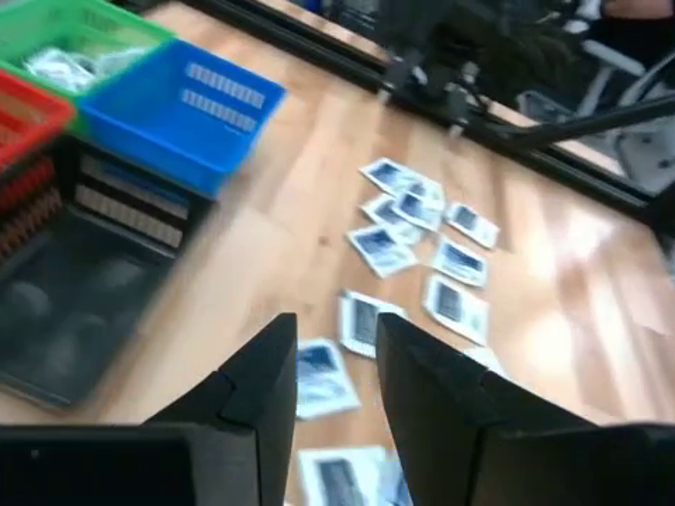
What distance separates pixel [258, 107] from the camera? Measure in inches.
16.3 inches
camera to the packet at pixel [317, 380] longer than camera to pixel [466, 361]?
yes
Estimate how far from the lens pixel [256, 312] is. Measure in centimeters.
30.4 centimeters
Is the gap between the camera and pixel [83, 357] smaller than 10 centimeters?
no
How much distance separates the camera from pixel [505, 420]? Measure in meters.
0.061 meters
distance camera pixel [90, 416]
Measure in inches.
8.6 inches
